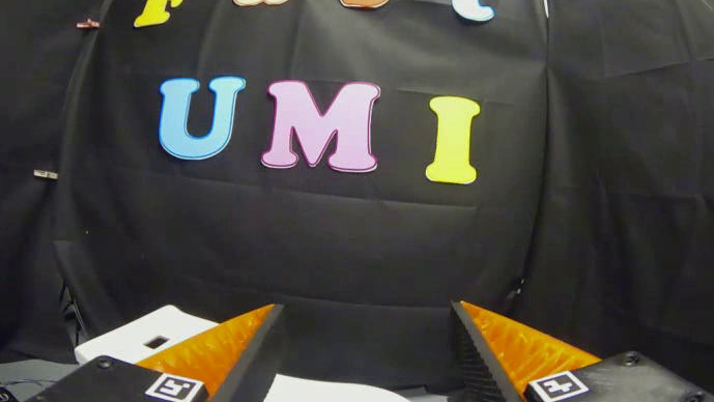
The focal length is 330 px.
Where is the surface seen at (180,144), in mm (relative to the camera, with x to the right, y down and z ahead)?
(-630, -209, 1054)

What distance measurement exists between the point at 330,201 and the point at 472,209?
45.8cm

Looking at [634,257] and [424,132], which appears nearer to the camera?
[634,257]

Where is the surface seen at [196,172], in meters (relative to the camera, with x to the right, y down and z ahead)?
(-0.559, -0.097, 1.063)

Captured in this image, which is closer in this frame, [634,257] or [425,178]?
[634,257]

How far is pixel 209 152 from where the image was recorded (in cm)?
105.5

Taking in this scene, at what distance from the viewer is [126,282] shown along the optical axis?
1.12 meters

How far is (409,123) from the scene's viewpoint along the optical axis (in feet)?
3.35

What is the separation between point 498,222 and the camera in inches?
41.12

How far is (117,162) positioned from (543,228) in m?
1.60

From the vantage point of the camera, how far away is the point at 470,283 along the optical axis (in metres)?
1.07

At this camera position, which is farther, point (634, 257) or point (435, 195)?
point (435, 195)

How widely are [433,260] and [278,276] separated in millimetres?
521

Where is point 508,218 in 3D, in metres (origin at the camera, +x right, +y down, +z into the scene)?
(0.504, 0.078, 1.042)

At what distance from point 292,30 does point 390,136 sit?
21.81 inches

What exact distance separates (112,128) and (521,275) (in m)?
1.69

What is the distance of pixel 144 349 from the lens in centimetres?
54.1

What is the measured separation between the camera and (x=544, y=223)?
1.00 m

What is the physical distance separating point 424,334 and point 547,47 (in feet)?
4.25

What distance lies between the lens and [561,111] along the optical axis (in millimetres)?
941

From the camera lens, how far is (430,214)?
1048 millimetres
